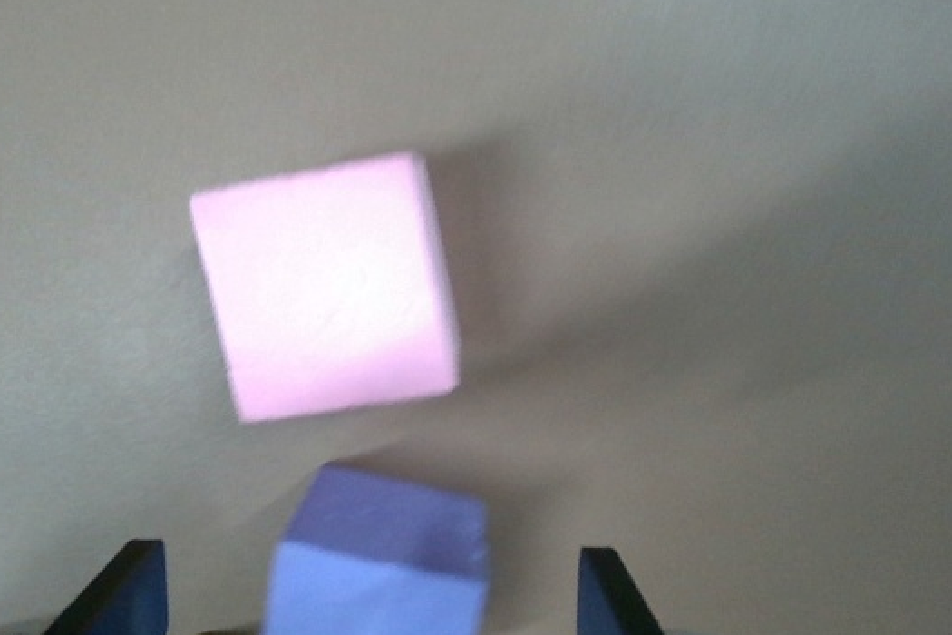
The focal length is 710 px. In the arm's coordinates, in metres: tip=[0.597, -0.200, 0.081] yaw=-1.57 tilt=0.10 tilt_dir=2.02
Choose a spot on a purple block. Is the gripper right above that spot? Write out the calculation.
Purple block: pixel (381, 559)
Spot straight below the gripper: (410, 459)
Gap right in the image ≈ -0.002 m
Gap up in the image ≈ -0.011 m
Image right, in the arm's axes = (cos(yaw), sin(yaw)) = (cos(-1.57), sin(-1.57)) = (0.001, -1.000)
Image up, in the arm's axes = (-sin(yaw), cos(yaw)) = (1.000, 0.001)
Move = gap right × image right + gap up × image up = -0.002 × (0.001, -1.000) + (-0.011) × (1.000, 0.001) = (-0.011, 0.002) m
New position = tip + move = (0.597, -0.200) + (-0.011, 0.002) = (0.586, -0.198) m
Distance to move = √((-0.011)² + 0.002²) = 0.011 m
Lined up (within 0.02 m)? 0.011 < 0.02, so yes
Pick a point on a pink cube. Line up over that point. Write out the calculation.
Pink cube: pixel (321, 260)
Spot straight below the gripper: (410, 459)
Gap right in the image ≈ -0.015 m
Gap up in the image ≈ 0.074 m
Image right, in the arm's axes = (cos(yaw), sin(yaw)) = (cos(-1.57), sin(-1.57)) = (0.001, -1.000)
Image up, in the arm's axes = (-sin(yaw), cos(yaw)) = (1.000, 0.001)
Move = gap right × image right + gap up × image up = -0.015 × (0.001, -1.000) + 0.074 × (1.000, 0.001) = (0.074, 0.015) m
New position = tip + move = (0.597, -0.200) + (0.074, 0.015) = (0.671, -0.185) m
Distance to move = √(0.074² + 0.015²) = 0.076 m
Lined up before the move (within 0.02 m)? 0.076 ≥ 0.02, so no
